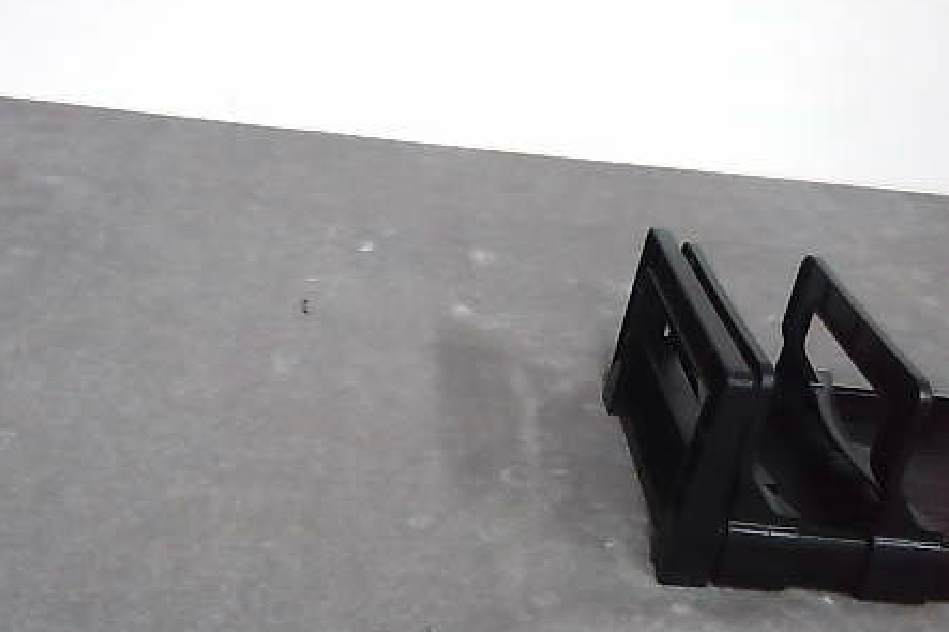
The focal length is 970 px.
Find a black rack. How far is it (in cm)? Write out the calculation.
Position in the image: (892, 491)
Edges: (832, 589), (854, 301)
Span in pixels = √((854 - 832)² + (589 - 301)²) = 289 px
Actual span ≈ 9.9 cm
Distance = focal length × actual span / span in pixels = 970 × 9.9 / 289 = 33.2 cm
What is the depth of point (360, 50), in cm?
68.0
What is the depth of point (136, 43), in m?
0.677
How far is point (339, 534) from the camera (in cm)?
32.6
